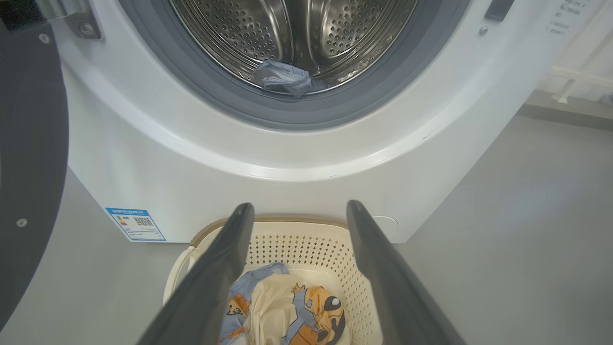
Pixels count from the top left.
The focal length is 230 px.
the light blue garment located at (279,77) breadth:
1.5 inches.
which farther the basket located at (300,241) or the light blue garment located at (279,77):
The basket.
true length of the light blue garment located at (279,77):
4.1 inches.
